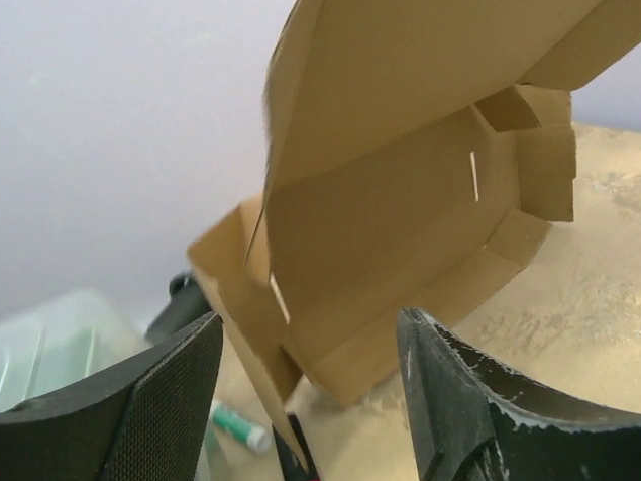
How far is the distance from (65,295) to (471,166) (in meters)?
0.482

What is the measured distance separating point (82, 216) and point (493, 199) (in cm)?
46.6

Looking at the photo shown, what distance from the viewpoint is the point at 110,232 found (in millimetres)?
521

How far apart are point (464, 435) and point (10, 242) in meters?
0.526

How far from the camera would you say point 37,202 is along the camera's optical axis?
471mm

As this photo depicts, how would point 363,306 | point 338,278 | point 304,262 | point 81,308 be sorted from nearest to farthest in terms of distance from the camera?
point 81,308, point 304,262, point 338,278, point 363,306

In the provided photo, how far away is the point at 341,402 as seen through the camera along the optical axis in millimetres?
396

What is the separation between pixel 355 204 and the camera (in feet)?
1.236

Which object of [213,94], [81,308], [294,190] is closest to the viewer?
[81,308]

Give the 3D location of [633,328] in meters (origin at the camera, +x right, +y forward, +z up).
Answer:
(0.284, 0.380, -0.080)

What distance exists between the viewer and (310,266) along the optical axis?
37.2 cm

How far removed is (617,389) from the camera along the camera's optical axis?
342mm

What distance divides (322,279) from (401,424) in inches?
5.62

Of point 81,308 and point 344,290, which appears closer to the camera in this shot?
point 81,308

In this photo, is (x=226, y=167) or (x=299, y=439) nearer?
(x=299, y=439)

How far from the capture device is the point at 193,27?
49.9 centimetres

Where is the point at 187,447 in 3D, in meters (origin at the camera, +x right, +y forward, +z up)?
(-0.034, 0.111, -0.052)

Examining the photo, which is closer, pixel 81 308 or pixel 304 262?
pixel 81 308

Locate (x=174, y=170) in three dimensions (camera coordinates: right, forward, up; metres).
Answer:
(-0.178, 0.539, 0.086)

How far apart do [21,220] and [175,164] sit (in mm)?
171

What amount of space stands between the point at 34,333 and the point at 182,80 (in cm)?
35.7

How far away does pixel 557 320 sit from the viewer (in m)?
0.410

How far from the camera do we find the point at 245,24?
1.734ft
